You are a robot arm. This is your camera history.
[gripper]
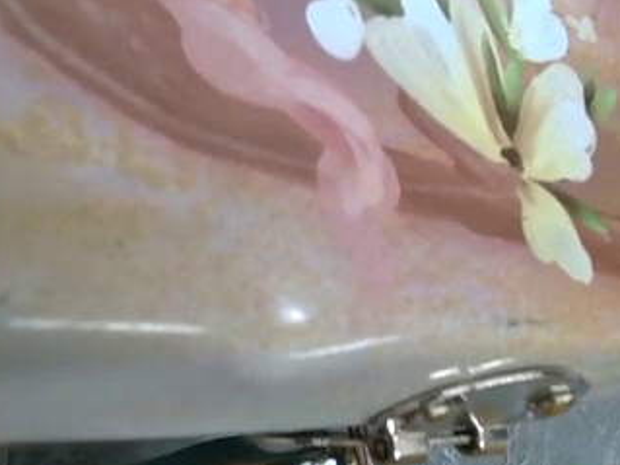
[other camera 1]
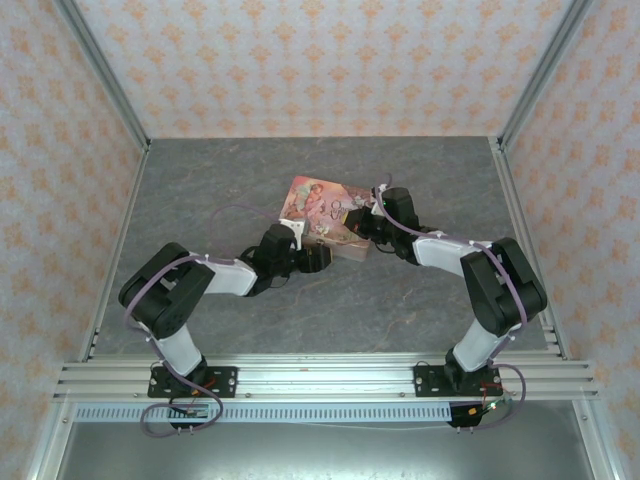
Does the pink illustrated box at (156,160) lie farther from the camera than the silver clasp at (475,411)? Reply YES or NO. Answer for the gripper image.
NO

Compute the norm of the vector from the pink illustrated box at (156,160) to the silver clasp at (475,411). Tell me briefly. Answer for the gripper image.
Around 1.5 in.

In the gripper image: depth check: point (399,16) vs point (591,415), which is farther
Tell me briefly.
It's point (591,415).

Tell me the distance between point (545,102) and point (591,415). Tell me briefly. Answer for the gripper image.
Straight line: 5.7 in.

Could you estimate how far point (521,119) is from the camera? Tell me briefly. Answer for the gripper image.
Roughly 2.8 in from the viewpoint.

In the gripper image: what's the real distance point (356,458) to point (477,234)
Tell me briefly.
Around 1.0 in, point to point.

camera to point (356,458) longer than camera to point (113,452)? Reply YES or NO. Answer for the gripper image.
NO

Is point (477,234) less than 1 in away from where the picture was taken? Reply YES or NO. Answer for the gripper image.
NO

